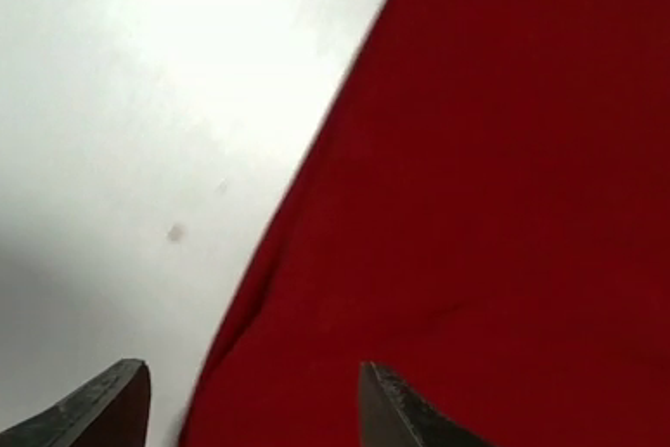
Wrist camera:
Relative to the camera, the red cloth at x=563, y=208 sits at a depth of 345 mm.
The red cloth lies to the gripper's right.
